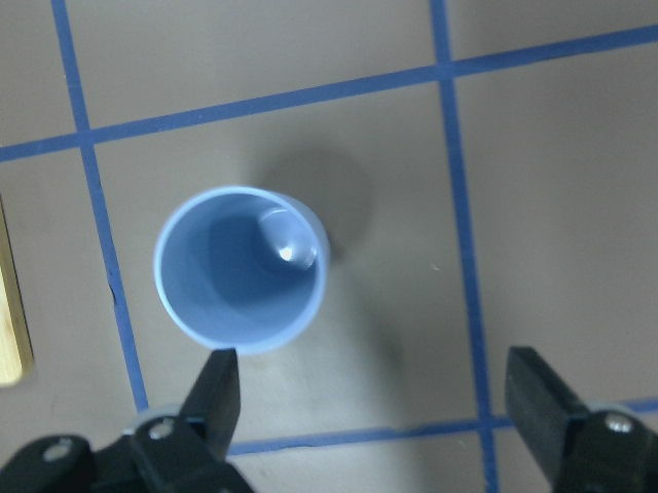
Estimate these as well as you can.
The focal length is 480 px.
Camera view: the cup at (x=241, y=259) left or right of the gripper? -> That's left.
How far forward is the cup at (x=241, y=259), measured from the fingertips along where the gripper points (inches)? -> The cup at (x=241, y=259): 5.8 inches.
